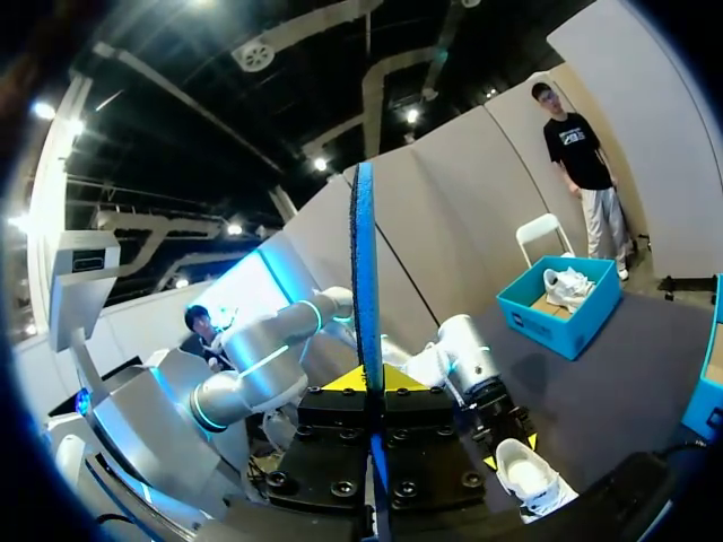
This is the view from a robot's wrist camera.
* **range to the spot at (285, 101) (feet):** 10.2
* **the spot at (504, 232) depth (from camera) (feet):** 6.1
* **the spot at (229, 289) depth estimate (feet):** 6.1
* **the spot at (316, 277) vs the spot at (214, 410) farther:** spot at (316, 277)
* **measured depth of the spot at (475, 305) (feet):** 6.3
